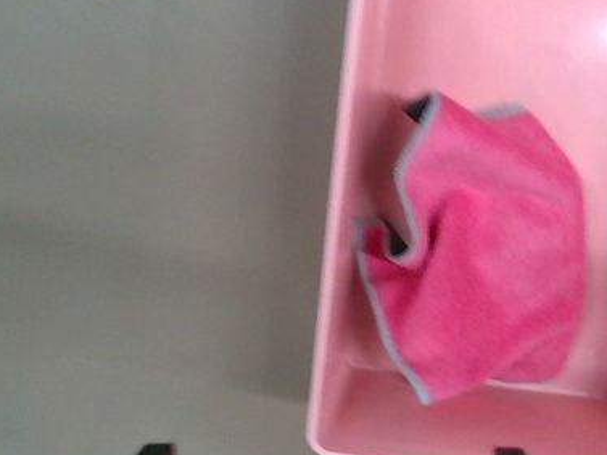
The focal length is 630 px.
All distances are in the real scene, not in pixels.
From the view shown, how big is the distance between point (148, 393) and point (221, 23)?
280mm

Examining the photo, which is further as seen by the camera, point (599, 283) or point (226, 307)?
point (226, 307)

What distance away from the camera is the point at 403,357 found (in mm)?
397

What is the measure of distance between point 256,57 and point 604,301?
29.5 centimetres

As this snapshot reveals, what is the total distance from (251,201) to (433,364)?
0.167 meters

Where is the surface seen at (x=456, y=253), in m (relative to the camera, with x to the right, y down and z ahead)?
(0.097, 0.016, 0.385)

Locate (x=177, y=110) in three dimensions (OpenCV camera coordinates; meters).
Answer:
(-0.083, -0.079, 0.435)

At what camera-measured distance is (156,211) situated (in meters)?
0.455

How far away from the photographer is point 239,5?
411mm

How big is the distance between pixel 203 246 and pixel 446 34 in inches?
8.74

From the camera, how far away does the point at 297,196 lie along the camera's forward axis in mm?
438

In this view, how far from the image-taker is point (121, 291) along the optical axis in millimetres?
475

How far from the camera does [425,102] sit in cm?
38.5

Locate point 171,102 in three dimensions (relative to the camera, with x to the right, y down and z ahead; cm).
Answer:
(-8.7, -8.4, 43.4)

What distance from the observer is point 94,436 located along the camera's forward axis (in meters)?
0.510

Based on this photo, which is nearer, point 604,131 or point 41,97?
point 604,131

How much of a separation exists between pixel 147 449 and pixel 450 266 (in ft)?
0.884

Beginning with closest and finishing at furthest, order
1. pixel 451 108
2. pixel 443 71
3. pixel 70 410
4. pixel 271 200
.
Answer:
pixel 451 108, pixel 443 71, pixel 271 200, pixel 70 410

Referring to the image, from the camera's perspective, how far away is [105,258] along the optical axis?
47.0 cm

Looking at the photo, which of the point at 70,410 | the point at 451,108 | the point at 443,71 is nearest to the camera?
the point at 451,108

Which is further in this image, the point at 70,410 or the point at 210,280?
the point at 70,410

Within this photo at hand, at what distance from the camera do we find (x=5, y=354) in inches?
19.74

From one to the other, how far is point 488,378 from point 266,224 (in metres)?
0.187
